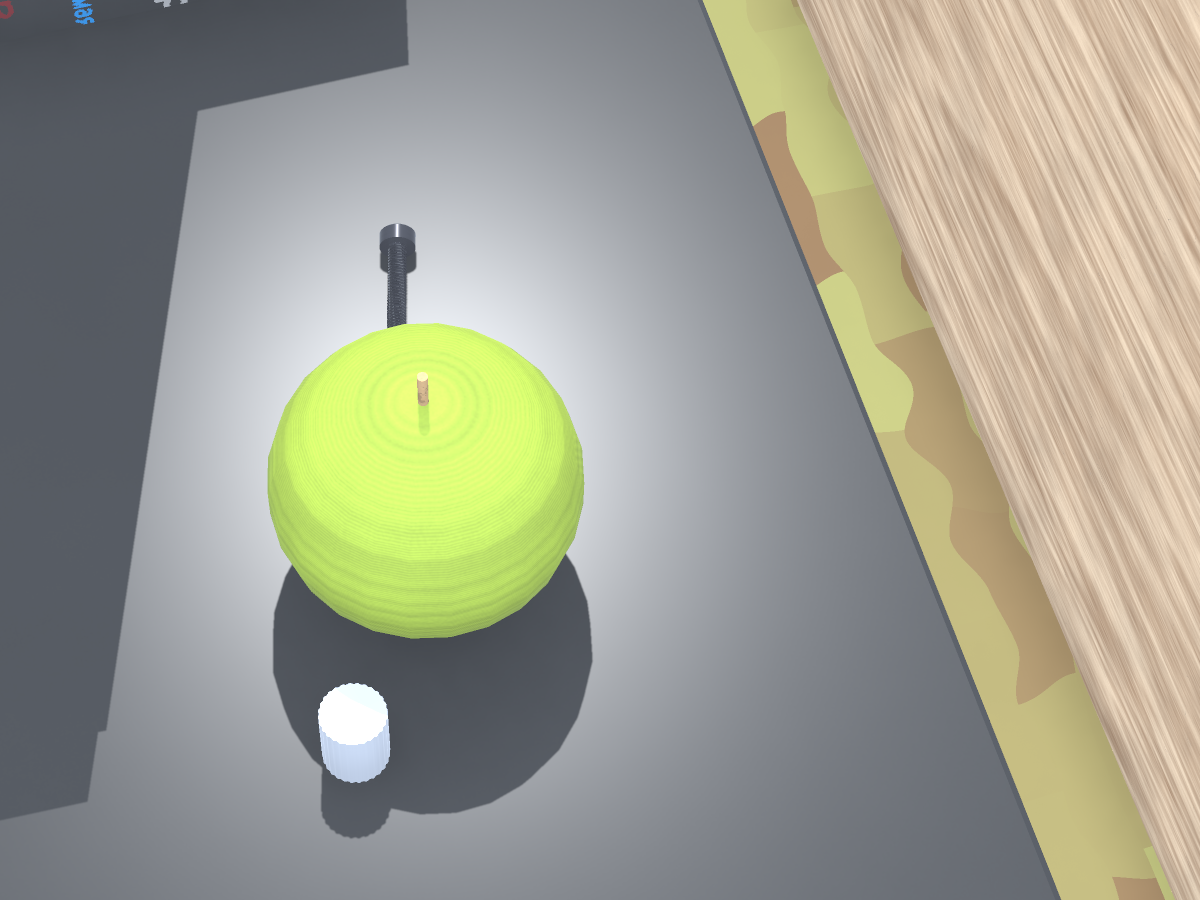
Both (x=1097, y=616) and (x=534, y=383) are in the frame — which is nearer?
(x=534, y=383)

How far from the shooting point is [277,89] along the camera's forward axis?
2.643 ft

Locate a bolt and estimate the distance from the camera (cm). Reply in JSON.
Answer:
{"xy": [397, 253], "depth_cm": 76.9}

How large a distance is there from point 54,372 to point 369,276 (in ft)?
0.279

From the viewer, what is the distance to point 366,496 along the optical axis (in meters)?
0.665

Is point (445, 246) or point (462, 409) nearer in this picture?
point (462, 409)

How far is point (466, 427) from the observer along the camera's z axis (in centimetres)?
66.9

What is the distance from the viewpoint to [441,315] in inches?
30.22

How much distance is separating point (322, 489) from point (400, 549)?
0.075 feet

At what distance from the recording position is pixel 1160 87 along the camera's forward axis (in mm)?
1458

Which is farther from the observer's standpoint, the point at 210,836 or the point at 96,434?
the point at 96,434

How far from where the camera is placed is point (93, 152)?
79.2 centimetres

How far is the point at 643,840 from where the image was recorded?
690 millimetres

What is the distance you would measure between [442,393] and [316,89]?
0.164 metres

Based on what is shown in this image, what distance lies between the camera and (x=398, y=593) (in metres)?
0.673

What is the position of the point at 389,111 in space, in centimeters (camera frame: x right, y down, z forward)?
(-5.7, -9.2, 80.3)

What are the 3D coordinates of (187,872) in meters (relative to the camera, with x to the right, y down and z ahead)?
(-0.095, 0.098, 0.682)

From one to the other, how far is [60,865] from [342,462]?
115mm
